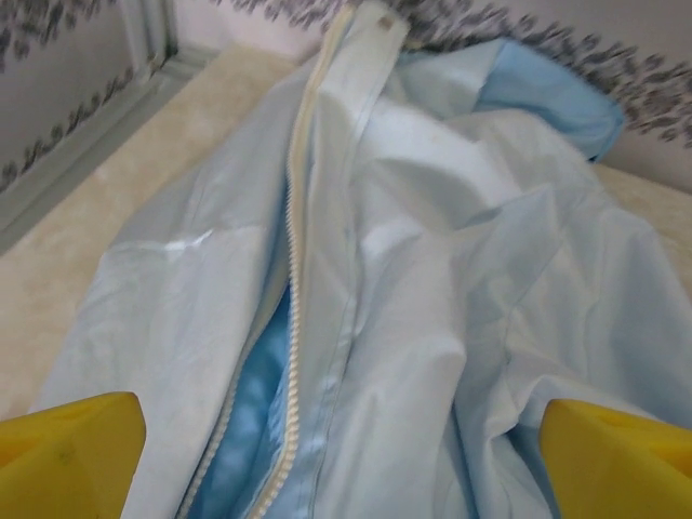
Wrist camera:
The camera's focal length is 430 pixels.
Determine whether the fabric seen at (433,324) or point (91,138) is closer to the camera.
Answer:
fabric seen at (433,324)
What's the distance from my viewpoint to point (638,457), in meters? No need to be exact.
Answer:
0.07
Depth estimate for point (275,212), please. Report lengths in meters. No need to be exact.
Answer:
0.23
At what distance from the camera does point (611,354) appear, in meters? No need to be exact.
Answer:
0.26
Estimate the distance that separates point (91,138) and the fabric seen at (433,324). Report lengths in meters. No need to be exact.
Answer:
0.35
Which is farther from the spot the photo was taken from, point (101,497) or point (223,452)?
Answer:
point (223,452)
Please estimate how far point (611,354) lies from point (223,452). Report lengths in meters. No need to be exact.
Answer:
0.23
